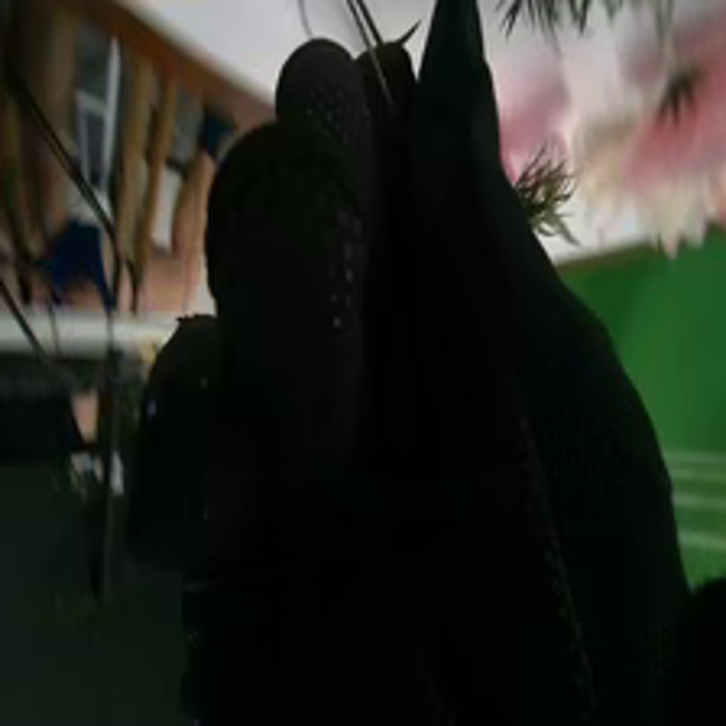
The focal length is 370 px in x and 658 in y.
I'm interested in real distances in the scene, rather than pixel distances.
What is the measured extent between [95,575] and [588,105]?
0.689m

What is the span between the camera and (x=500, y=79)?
0.511ft

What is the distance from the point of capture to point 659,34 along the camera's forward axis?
0.470ft

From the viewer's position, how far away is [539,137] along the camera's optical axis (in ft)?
0.627

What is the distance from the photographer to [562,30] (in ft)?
0.459

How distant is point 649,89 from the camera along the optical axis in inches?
6.17

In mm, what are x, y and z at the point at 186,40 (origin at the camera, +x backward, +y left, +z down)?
(-132, 65, -65)

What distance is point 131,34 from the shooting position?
0.127 meters

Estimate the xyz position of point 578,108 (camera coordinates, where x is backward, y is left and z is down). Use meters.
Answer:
(-0.174, -0.102, -0.068)

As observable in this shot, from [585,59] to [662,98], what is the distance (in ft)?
0.116

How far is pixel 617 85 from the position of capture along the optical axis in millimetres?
166

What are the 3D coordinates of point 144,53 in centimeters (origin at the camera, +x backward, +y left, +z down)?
(-13.3, 8.1, -6.3)

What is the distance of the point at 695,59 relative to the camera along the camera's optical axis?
14.8 centimetres

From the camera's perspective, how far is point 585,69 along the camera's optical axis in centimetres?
15.8
